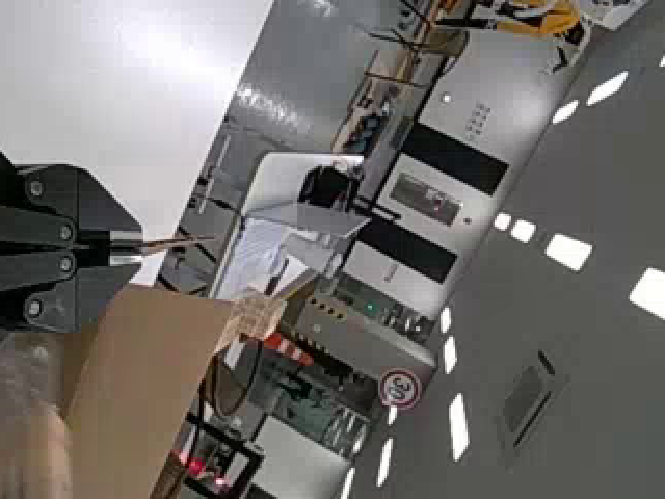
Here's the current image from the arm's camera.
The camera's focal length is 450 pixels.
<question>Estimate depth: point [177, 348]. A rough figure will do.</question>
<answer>About 0.2m.</answer>
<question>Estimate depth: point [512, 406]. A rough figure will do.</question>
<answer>About 4.2m.</answer>
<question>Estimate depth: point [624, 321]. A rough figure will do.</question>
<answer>About 3.3m.</answer>
